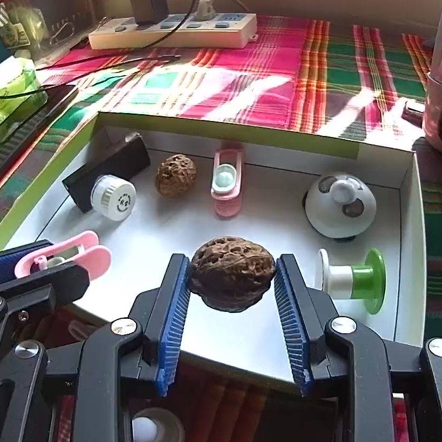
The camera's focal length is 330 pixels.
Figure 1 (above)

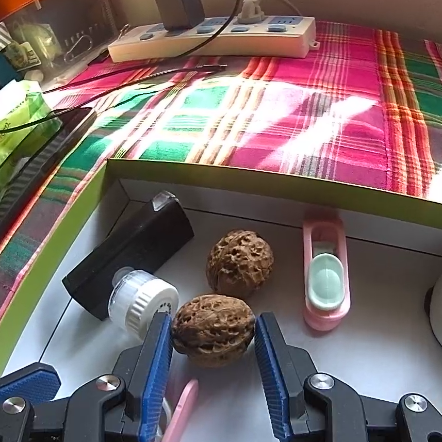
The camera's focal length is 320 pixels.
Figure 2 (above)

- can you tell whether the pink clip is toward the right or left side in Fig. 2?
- right
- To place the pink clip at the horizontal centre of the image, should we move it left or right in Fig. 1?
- right
